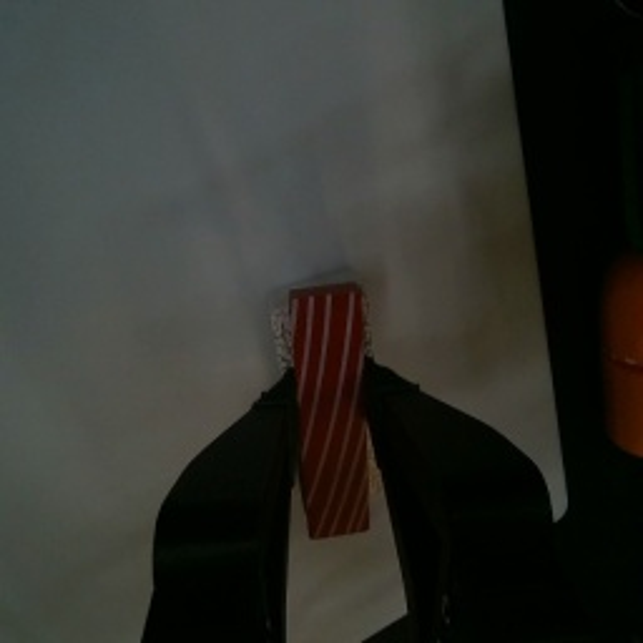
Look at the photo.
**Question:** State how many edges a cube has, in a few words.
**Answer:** Twelve edges

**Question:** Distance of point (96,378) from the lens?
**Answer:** 14 cm, roughly.

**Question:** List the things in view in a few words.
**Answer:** Gripper jaws, red striped block, white surface, orange object

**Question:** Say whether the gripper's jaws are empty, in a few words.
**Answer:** No, they hold something.

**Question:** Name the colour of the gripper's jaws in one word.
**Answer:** Black

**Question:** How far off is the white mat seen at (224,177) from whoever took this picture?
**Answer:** 13 cm from the camera.

